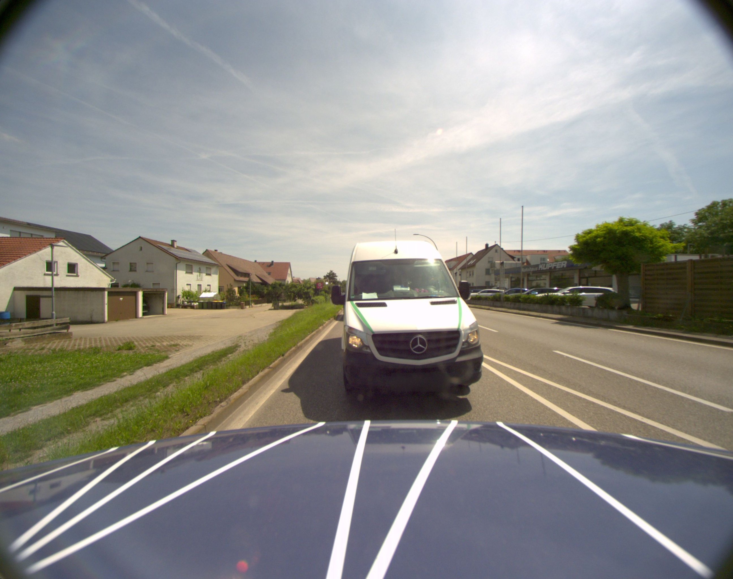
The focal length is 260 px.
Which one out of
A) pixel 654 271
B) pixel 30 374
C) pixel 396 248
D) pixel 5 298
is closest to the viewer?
pixel 396 248

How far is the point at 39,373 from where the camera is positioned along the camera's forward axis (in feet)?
20.7

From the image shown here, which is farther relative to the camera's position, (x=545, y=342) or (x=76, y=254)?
(x=76, y=254)

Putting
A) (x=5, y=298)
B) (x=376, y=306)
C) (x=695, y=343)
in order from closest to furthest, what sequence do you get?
(x=376, y=306)
(x=695, y=343)
(x=5, y=298)

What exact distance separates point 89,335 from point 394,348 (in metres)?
18.3

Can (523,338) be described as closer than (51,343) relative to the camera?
Yes

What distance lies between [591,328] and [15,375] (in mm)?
17391

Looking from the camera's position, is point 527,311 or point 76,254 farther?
point 76,254

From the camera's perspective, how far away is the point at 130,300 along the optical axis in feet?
67.6

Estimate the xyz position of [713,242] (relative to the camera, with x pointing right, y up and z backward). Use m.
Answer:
(44.02, 6.38, -32.80)

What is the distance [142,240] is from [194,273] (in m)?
7.06

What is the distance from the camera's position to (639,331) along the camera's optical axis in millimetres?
8618

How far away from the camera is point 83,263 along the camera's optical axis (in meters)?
22.5

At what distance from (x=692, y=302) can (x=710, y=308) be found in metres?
0.45

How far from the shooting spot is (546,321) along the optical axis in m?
12.3

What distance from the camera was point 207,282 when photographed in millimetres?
40901

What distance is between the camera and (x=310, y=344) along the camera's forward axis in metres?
7.77

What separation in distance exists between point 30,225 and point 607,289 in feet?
195

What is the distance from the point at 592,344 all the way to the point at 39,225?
5540 cm

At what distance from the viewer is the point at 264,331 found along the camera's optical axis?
1411cm

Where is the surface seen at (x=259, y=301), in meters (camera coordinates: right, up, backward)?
(-16.85, -1.48, -40.13)

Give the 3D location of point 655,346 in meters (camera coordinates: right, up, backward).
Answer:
(7.62, -1.44, -6.82)

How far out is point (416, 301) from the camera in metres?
4.21
